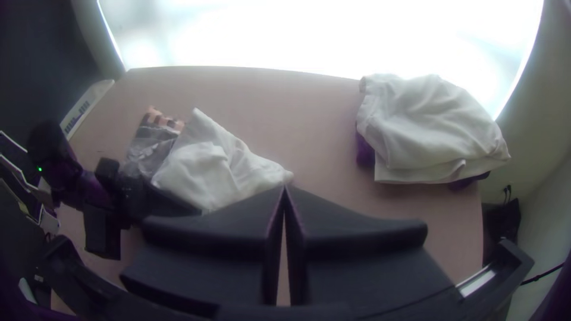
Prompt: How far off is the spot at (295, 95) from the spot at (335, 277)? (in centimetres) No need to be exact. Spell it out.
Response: Forty-two centimetres

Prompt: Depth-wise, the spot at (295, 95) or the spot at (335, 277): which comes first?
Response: The spot at (335, 277)

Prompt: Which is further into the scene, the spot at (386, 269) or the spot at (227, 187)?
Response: The spot at (227, 187)

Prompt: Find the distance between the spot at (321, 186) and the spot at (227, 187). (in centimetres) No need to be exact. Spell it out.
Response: Fourteen centimetres

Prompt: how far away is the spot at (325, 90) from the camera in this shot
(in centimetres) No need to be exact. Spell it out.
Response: Forty-four centimetres

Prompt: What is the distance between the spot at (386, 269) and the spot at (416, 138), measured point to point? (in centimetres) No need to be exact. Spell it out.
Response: Twenty-seven centimetres

